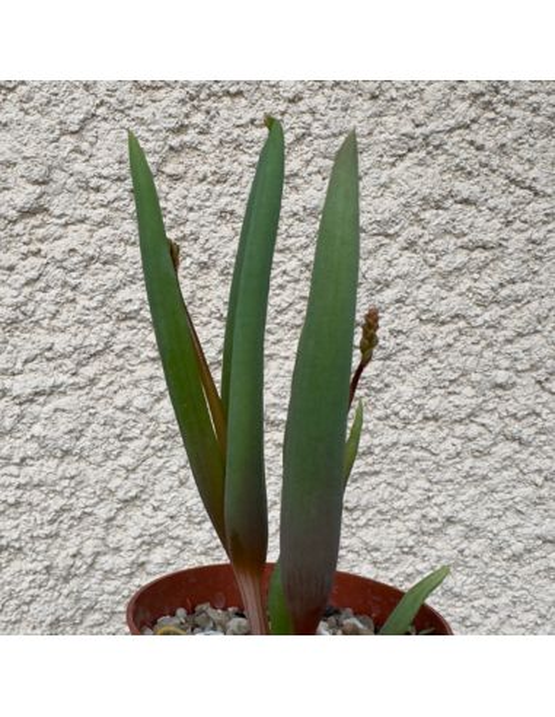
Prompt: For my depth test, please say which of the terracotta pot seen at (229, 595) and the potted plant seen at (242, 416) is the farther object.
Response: terracotta pot

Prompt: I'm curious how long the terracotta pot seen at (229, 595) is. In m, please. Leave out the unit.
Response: 0.112

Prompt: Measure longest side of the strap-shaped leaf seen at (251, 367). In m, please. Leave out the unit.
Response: 0.152

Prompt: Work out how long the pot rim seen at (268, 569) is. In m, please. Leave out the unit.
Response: 0.115

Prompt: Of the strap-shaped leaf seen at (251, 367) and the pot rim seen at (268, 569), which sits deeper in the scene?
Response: pot rim

